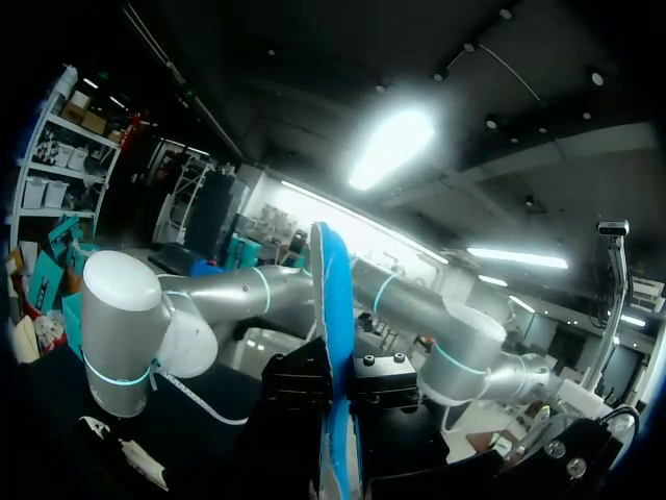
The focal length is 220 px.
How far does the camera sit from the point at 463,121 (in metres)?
1.86

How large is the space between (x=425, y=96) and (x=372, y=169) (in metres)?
1.54

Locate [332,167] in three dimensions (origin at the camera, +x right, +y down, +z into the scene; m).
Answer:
(-0.161, -2.054, 4.773)

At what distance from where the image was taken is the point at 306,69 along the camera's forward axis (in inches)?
77.16

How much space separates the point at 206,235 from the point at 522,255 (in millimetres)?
4241

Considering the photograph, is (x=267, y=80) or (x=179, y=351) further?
(x=267, y=80)

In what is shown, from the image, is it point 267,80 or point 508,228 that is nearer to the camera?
point 267,80

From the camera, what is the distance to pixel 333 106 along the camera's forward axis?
2550 mm

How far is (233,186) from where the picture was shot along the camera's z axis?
63.51 inches

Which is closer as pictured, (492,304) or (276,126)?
(276,126)

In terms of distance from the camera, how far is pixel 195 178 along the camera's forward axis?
10.879ft

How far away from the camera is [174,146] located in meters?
3.32

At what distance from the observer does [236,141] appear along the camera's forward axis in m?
4.39

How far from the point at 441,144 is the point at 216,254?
2.92m

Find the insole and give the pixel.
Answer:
[331, 313]

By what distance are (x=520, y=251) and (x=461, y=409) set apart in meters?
2.68

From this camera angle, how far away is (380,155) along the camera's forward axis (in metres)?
2.78

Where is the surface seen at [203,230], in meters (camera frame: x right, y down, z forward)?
(-1.144, -0.218, 1.591)
